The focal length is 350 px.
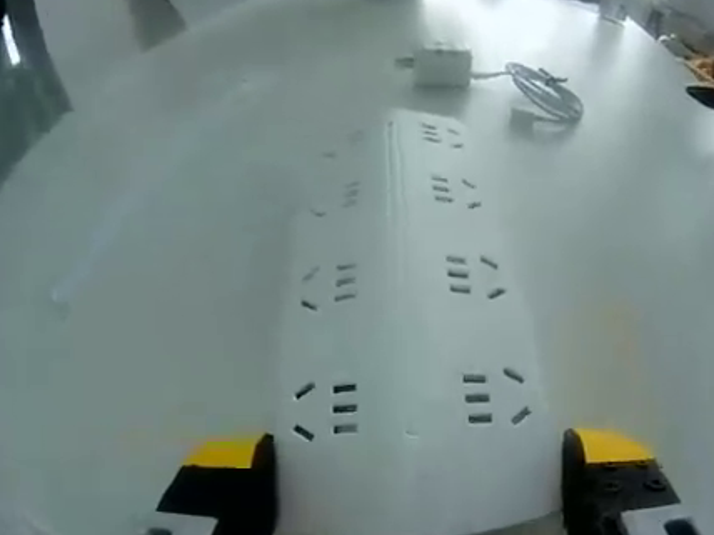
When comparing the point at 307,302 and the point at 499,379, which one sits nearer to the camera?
the point at 499,379

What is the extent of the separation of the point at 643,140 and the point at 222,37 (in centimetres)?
62.9

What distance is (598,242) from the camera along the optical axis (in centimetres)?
15.8

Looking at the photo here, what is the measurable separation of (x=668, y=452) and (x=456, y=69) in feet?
0.961

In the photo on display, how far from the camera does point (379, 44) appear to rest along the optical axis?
34.8cm

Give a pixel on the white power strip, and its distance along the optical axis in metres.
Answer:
[397, 305], 0.111 metres

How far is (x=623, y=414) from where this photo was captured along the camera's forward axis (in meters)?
0.107

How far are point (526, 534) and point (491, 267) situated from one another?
10.3 cm

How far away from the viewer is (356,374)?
3.97 inches

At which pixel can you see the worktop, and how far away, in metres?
(144,255), 0.194 metres

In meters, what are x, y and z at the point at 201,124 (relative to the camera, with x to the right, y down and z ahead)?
(-0.147, -0.129, 0.283)

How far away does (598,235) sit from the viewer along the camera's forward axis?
6.33 inches

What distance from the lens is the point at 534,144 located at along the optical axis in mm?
211

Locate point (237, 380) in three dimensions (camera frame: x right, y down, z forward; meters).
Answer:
(-0.053, 0.048, 0.142)

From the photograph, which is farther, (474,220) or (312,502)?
(474,220)

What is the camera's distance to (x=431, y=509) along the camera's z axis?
0.237 feet

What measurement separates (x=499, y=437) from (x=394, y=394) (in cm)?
3.2

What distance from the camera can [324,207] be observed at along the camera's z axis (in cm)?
15.0
